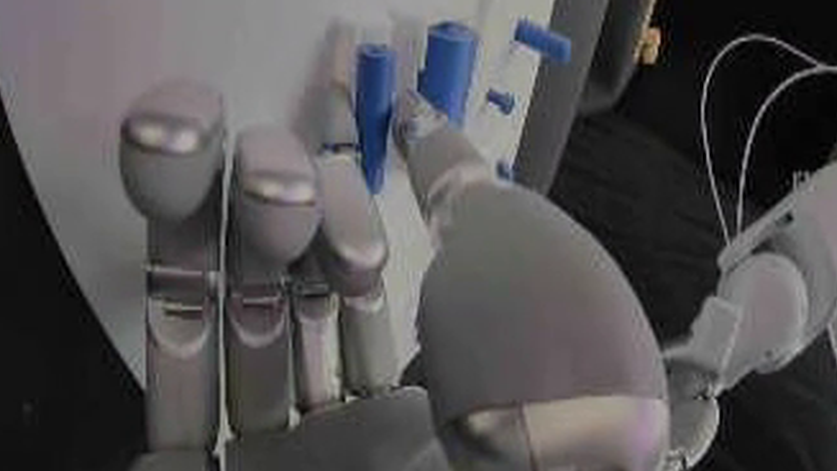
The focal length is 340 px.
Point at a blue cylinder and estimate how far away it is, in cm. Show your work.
Location: (446, 72)
Endpoints: (424, 66), (472, 75)
Apparent size = √((472 − 424)² + (75 − 66)²) = 49 px
Physical size ≈ 2.2 cm
Distance from the camera = focal length × physical size / apparent size = 340 × 2.2 / 49 = 15.3 cm
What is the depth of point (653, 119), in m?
2.539
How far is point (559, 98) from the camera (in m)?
0.476
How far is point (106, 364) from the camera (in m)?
0.099
